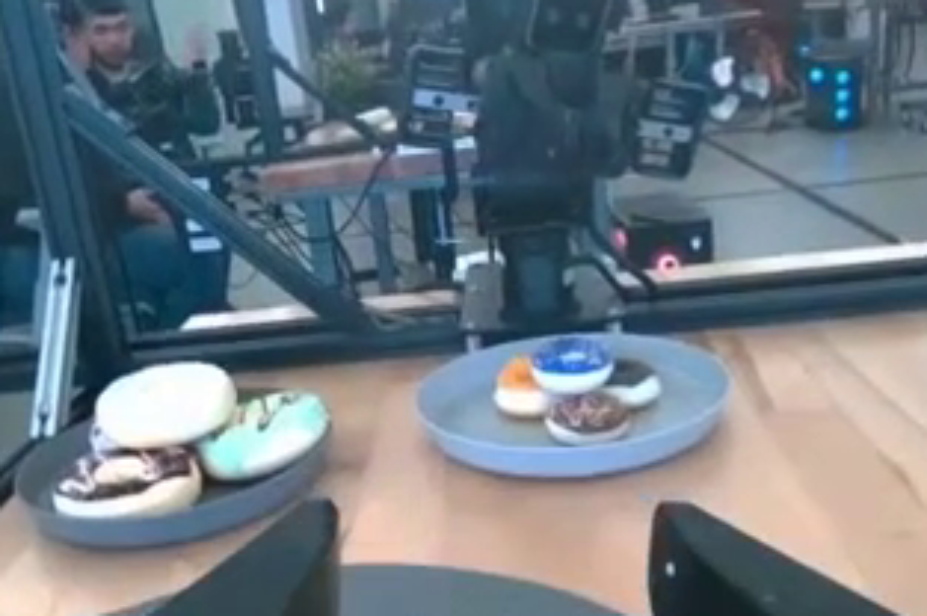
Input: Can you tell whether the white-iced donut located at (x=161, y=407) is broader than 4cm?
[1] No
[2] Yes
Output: 2
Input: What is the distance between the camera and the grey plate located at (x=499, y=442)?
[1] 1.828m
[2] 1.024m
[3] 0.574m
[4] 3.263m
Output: 3
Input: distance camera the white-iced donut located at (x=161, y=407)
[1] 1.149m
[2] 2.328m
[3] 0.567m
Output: 3
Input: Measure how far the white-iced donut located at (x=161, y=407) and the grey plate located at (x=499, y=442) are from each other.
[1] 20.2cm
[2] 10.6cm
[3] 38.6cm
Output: 1
